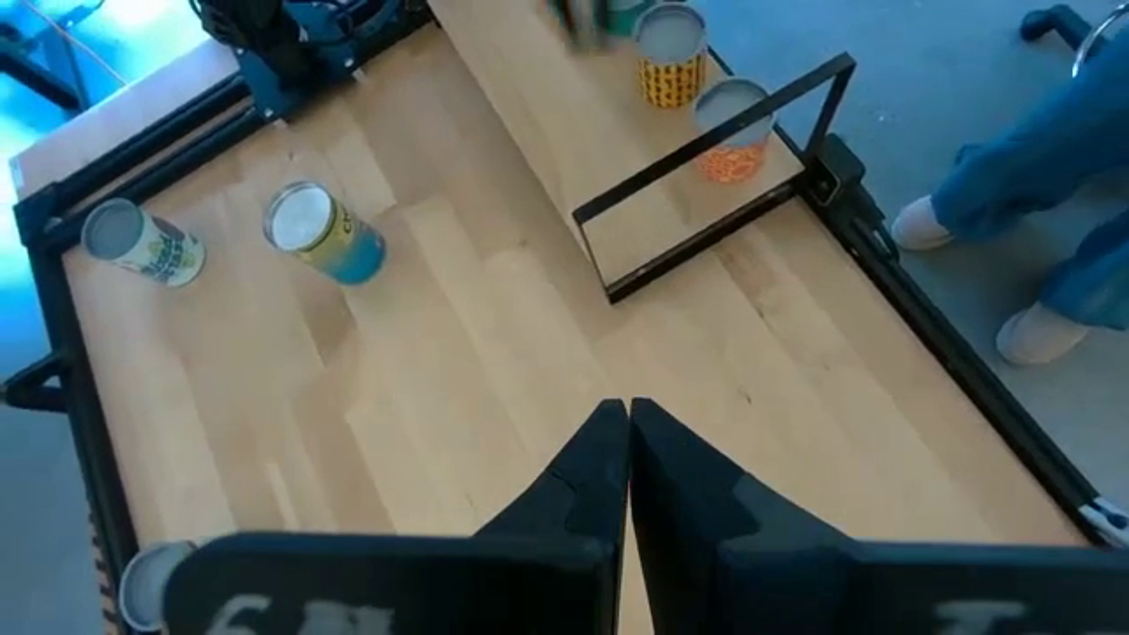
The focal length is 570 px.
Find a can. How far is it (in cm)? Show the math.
Pixel: (311, 228)
Opposite edges: (309, 264), (341, 205)
Size in the image = sqrt((341 - 309)**2 + (264 - 205)**2) = 67 px
True size ~ 6.1 cm
Distance from the camera = focal length * true size / size in the image = 570 * 6.1 / 67 = 51.9 cm
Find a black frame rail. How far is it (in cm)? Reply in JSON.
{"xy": [53, 212], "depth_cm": 66.6}
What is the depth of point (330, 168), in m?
0.635
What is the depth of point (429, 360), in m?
0.549
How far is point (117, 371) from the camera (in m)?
0.611
